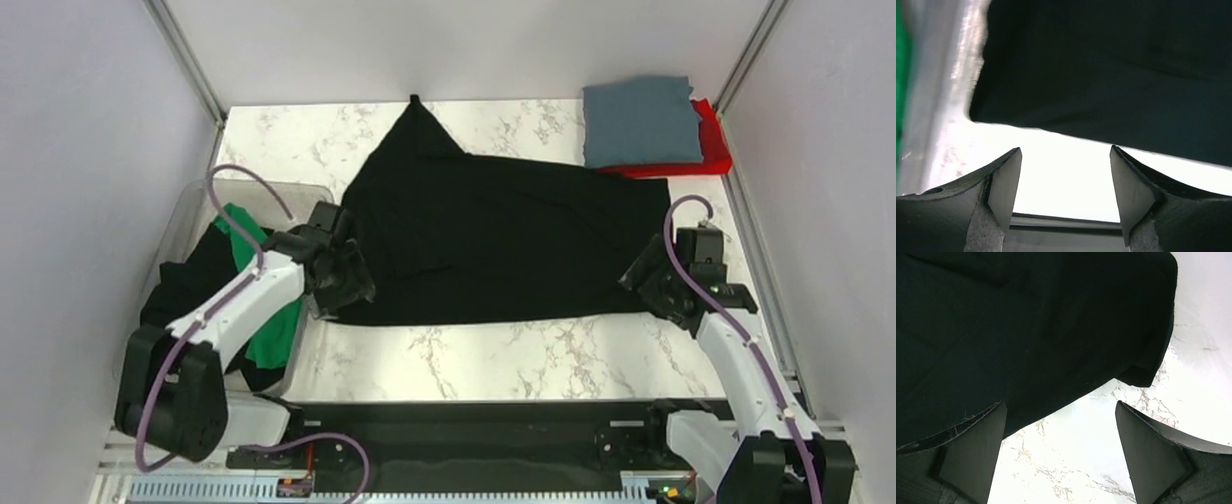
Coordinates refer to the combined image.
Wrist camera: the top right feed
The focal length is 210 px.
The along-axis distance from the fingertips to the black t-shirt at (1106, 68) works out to 6.7 centimeters.
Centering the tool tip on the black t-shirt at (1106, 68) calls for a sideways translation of 3.5 centimeters to the right.
